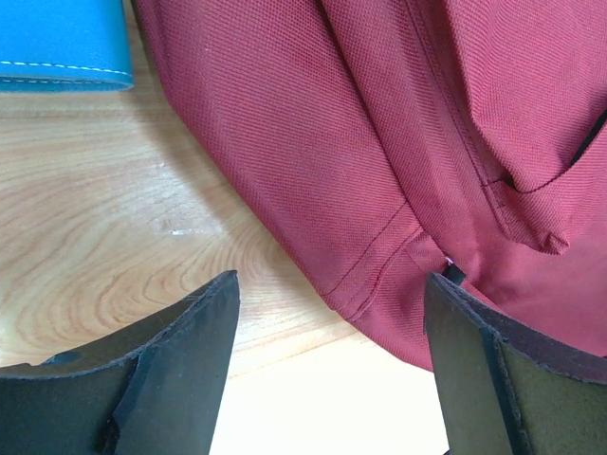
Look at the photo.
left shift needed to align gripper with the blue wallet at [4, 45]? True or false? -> True
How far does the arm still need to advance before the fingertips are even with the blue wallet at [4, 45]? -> ~2.4 cm
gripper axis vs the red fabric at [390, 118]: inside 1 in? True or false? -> False
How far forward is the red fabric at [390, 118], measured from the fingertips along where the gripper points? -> ~5.3 cm
